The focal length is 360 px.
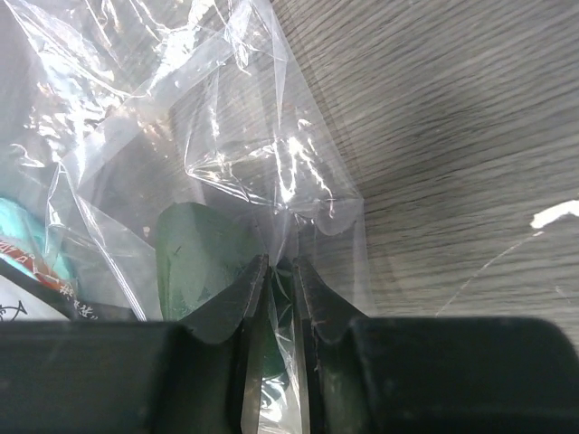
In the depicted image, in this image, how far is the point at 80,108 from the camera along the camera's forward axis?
22.1 cm

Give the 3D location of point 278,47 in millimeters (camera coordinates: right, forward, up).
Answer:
(-3, 139, 68)

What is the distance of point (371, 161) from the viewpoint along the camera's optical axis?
135mm

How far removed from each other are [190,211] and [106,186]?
80 mm

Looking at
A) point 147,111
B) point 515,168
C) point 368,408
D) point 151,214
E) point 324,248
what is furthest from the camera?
point 151,214

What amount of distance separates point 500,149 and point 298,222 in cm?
8.2

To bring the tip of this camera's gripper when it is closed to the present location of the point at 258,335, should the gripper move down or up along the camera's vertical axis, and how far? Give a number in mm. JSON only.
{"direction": "down", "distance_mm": 18}

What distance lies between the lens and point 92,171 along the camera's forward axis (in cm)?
23.6

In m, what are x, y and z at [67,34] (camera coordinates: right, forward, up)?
(-0.128, 0.207, 0.110)

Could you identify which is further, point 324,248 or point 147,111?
point 147,111

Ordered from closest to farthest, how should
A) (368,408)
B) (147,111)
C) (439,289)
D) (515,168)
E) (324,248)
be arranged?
(368,408), (515,168), (439,289), (324,248), (147,111)

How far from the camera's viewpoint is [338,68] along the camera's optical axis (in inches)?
5.06

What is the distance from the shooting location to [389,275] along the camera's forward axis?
14.9cm

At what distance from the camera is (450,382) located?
0.031m

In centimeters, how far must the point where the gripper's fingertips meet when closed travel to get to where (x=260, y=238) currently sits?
3.0

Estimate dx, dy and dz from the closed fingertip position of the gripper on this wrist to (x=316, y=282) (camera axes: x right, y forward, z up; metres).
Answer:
(0.012, -0.039, -0.001)

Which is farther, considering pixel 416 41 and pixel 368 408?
pixel 416 41

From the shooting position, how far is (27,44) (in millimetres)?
231

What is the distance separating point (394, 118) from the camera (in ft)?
0.407

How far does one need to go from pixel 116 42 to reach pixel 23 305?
0.513 feet

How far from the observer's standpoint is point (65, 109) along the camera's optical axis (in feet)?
0.753

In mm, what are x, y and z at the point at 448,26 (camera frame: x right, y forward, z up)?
(49, 105, 58)

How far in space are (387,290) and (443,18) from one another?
0.334 ft

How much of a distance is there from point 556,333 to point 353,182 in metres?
0.111

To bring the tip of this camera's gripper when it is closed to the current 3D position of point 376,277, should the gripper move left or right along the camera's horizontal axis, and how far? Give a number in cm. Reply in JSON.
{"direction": "right", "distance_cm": 4.2}

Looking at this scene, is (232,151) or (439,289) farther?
(232,151)

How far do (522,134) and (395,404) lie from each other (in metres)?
0.105
